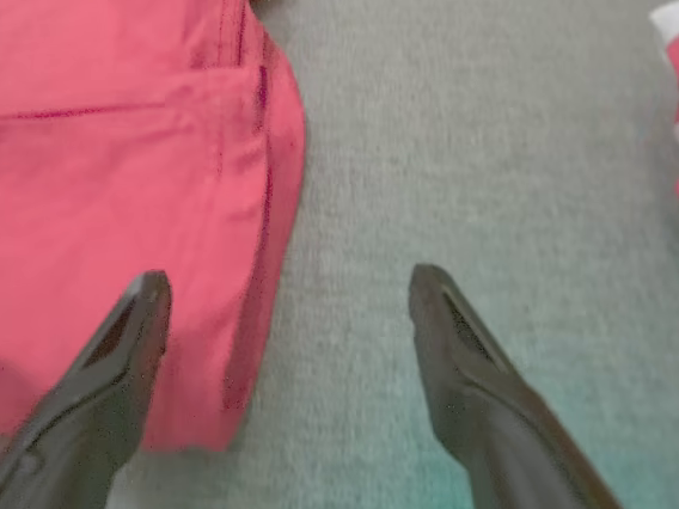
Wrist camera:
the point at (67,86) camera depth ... 0.176m.
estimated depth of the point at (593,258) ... 0.144m.
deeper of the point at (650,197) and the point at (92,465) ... The point at (650,197).
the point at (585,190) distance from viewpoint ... 0.158m.
